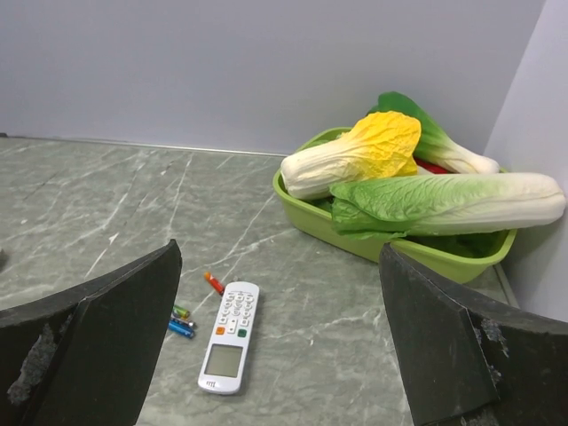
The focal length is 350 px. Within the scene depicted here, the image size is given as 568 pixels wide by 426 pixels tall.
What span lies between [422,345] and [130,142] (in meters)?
0.857

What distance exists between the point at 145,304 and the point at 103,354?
26 millimetres

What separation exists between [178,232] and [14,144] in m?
0.558

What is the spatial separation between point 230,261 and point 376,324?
23.0 cm

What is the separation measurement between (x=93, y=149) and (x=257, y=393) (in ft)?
2.227

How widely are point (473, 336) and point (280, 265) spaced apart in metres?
0.460

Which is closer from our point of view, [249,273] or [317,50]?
[249,273]

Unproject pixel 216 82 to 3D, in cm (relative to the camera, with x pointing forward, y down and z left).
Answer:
(70.9, -26.1, 15.1)

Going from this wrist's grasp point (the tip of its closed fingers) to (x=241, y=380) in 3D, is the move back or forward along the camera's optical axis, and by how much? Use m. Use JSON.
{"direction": "forward", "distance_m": 0.227}

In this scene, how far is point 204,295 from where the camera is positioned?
1.585 feet

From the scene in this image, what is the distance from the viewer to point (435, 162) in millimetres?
602

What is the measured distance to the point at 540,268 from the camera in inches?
18.63

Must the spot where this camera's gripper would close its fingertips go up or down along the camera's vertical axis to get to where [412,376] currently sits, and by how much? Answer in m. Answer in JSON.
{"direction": "down", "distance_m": 0.034}

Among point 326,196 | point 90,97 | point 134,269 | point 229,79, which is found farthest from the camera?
point 90,97

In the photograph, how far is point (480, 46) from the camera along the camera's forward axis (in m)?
0.587

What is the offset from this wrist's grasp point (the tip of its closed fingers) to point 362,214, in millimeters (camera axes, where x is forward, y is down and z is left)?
(286, -14, -95)

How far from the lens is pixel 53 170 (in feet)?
2.386

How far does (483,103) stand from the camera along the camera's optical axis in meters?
0.647

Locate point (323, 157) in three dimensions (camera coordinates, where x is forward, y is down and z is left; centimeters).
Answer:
(50.2, -7.7, -4.7)

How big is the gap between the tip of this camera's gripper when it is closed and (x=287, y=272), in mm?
374

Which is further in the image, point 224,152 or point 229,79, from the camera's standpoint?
point 224,152

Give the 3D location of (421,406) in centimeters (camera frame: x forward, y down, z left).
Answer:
(10.1, 5.7, -3.8)

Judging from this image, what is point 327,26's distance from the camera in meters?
0.608

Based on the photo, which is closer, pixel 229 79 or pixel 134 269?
pixel 134 269

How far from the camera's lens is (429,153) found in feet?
1.955

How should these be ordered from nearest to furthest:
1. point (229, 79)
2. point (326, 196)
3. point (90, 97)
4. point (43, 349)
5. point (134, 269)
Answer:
point (43, 349) → point (134, 269) → point (326, 196) → point (229, 79) → point (90, 97)

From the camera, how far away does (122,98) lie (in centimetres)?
76.5
